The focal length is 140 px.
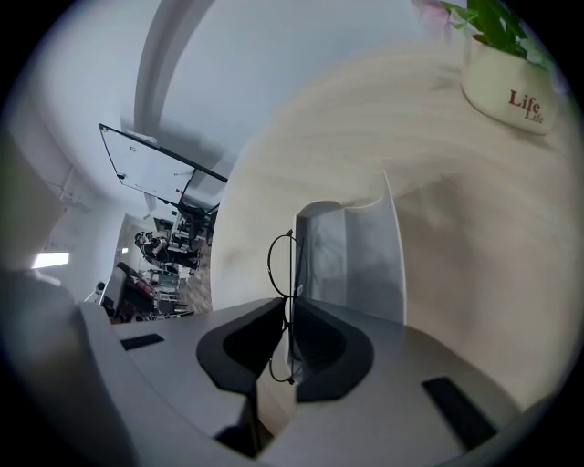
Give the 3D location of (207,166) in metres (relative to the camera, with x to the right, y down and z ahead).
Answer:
(-0.910, -0.684, 1.248)

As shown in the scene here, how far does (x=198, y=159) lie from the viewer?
114.0cm

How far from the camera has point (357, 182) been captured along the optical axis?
13.1 centimetres

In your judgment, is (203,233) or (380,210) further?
(203,233)

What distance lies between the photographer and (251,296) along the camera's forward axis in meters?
0.196

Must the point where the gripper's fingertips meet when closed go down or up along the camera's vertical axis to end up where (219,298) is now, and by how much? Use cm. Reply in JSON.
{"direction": "down", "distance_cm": 10.1}

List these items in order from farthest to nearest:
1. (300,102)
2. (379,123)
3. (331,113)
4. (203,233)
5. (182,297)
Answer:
(182,297) → (203,233) → (300,102) → (331,113) → (379,123)

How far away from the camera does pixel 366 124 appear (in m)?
0.139

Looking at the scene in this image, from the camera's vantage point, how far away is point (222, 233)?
329 mm

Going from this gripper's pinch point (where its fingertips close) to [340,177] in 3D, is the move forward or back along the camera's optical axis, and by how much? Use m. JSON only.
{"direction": "forward", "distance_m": 0.039}

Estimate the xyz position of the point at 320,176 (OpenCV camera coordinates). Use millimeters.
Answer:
(35, -69, 166)

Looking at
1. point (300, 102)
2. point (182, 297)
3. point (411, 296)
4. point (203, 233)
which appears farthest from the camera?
point (182, 297)

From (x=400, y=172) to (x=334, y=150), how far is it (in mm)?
91

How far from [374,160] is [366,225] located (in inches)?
2.93

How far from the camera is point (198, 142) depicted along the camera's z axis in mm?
947

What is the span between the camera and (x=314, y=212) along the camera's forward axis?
141mm

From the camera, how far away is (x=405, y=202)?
9.5 centimetres

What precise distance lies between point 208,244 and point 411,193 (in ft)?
8.810

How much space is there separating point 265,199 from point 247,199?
6.6 cm

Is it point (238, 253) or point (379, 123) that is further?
point (238, 253)

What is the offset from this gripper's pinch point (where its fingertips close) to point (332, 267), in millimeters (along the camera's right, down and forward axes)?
(42, -20, 10)

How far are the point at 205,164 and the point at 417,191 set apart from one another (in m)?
1.659

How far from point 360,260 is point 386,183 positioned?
0.075 metres

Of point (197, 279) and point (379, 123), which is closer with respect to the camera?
point (379, 123)

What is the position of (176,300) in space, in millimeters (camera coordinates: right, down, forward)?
(-2996, 1802, 2677)

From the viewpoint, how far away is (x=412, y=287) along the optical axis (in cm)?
7.5

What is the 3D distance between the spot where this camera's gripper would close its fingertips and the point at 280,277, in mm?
58
